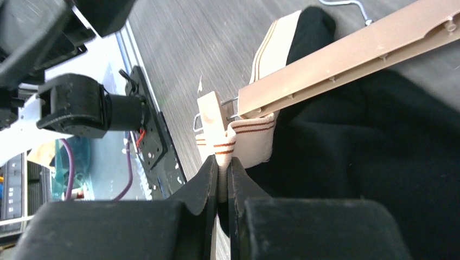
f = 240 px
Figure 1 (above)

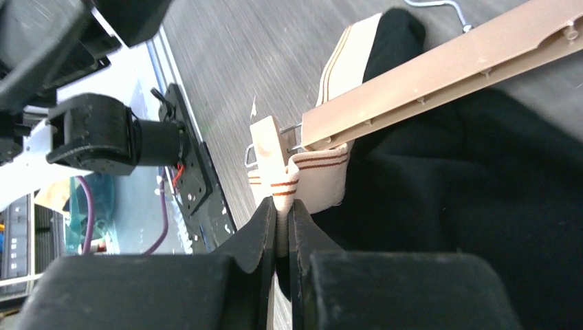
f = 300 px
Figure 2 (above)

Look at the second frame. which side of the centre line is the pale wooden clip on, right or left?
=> Right.
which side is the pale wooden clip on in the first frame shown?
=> Right.
